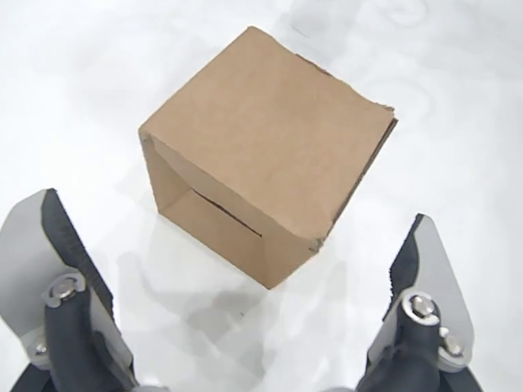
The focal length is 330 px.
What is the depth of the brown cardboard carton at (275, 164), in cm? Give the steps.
Physical size ~ 8.1 cm
Endpoints: (168, 100), (344, 206)
Size in pixels = sqrt((344 - 168)**2 + (206 - 100)**2) = 205 px
Distance from the camera = focal length * physical size / size in pixels = 330 * 8.1 / 205 = 13.0 cm
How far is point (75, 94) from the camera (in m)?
0.217
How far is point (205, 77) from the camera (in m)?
0.138
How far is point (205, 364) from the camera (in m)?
0.163
